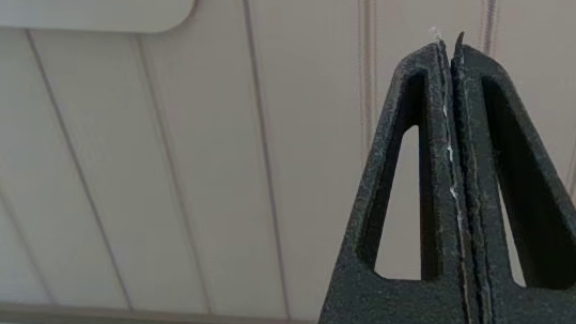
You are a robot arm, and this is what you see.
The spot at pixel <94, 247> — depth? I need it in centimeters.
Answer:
104.3 cm
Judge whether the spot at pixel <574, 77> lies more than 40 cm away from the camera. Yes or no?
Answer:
Yes
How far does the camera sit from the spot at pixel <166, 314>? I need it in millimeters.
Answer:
1150 mm
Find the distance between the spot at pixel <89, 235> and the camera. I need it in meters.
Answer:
1.027 m
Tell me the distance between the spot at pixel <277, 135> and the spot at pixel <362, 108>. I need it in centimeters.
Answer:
11.3 cm
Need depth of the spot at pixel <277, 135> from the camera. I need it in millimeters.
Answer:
839 mm
